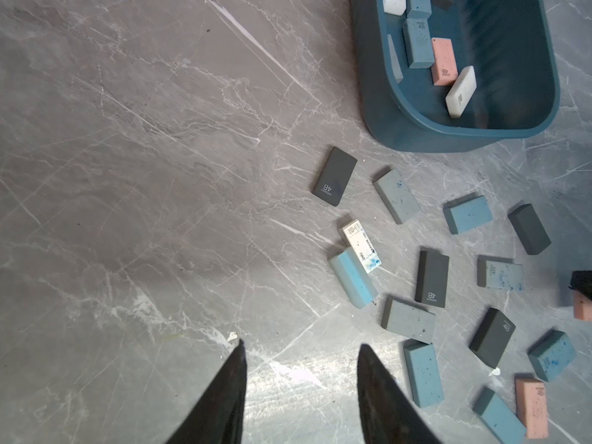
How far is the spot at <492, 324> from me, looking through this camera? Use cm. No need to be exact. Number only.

23

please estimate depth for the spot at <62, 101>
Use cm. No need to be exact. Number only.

19

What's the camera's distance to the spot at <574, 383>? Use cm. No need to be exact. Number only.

25

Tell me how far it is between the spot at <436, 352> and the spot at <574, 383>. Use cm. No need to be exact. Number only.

16

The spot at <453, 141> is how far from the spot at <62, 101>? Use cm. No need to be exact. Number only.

31

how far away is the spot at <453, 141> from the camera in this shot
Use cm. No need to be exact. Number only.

20

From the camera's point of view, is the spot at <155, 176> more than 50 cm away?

No

